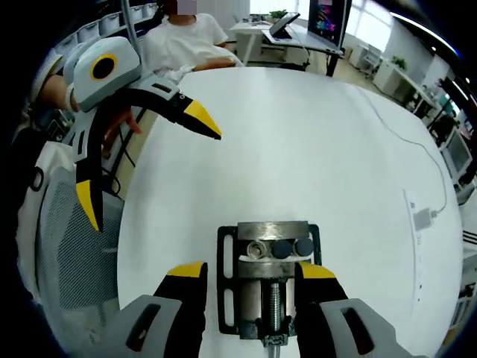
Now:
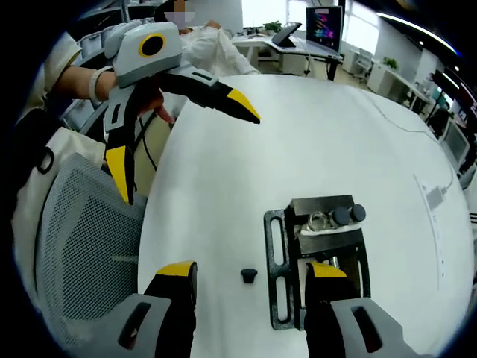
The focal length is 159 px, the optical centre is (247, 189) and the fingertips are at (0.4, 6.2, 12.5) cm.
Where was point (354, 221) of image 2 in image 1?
[298, 254]
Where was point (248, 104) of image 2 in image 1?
[208, 118]
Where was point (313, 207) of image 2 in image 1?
[256, 234]
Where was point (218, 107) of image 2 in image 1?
[179, 121]
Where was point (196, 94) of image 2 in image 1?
[157, 107]
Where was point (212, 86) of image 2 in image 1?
[169, 100]
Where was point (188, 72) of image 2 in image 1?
[148, 84]
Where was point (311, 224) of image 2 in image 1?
[250, 251]
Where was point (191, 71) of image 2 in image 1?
[152, 82]
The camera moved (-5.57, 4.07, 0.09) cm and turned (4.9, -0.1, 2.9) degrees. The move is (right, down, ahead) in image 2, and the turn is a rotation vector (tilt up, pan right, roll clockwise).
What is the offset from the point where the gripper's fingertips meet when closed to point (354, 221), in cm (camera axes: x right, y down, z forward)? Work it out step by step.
In image 1: (298, 254)
Lens distortion: too large to triangulate
Depth ~ 13.7 cm
Right of the camera ~ 11.2 cm
Down from the camera ~ 3.3 cm
Offset = (right, down, depth) - fingertips = (11.2, 3.3, 13.7) - (0.4, 6.2, 12.5) = (10.8, -2.9, 1.2) cm
If I closed now, would that point be between the fingertips? no
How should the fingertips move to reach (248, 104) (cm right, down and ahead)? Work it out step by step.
In image 1: (208, 118)
Lens distortion: too large to triangulate
Depth ~ 15.6 cm
Right of the camera ~ 0.1 cm
Down from the camera ~ -9.3 cm
Offset = (right, down, depth) - fingertips = (0.1, -9.3, 15.6) - (0.4, 6.2, 12.5) = (-0.3, -15.5, 3.1) cm
If I closed now, would that point be between the fingertips? no
